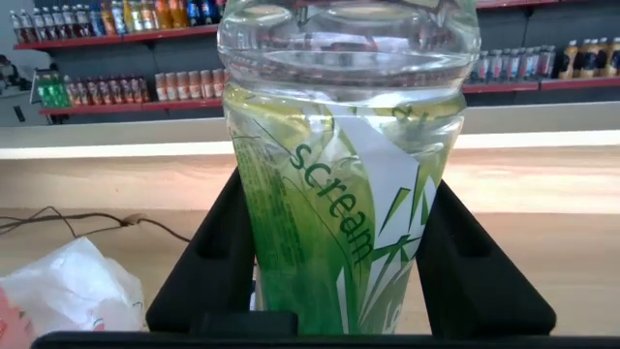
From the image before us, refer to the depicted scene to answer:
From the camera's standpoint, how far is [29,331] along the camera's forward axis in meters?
0.316

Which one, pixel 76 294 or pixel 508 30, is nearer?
pixel 76 294

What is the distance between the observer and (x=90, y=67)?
200.7 cm

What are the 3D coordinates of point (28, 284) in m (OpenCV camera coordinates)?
(-0.287, 0.111, 0.321)

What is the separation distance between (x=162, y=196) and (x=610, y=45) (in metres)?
2.028

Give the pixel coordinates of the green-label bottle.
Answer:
(338,194)

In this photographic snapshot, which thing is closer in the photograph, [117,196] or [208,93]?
[117,196]

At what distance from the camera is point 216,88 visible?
183.2cm

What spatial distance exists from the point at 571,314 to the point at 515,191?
19.0 cm

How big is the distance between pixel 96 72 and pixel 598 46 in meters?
2.792

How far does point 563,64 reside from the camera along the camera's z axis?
154.6cm

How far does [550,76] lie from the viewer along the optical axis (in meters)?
1.585

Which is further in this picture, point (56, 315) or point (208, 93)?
point (208, 93)

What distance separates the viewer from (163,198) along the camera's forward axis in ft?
1.912

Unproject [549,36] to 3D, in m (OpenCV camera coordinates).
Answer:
(1.271, -0.740, 1.645)

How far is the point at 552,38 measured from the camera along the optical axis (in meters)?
1.648

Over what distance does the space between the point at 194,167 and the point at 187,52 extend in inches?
64.81

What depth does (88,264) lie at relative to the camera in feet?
1.132
